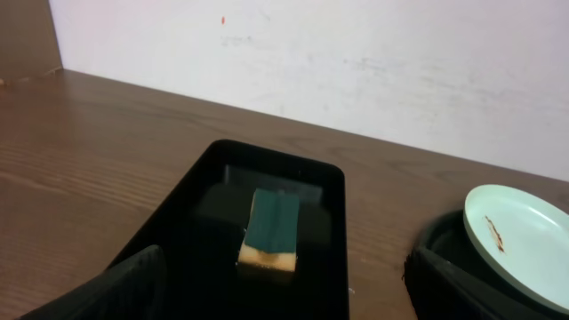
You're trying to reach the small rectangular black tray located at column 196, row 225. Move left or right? left
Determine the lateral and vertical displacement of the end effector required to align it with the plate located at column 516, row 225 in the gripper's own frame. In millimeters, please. right: 317, down: 181
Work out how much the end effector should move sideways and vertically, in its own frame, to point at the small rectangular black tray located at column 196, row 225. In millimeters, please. left: 99, down: 133
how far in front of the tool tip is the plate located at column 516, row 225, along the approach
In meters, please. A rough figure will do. 0.24
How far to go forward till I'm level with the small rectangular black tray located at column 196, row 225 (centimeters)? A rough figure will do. 18
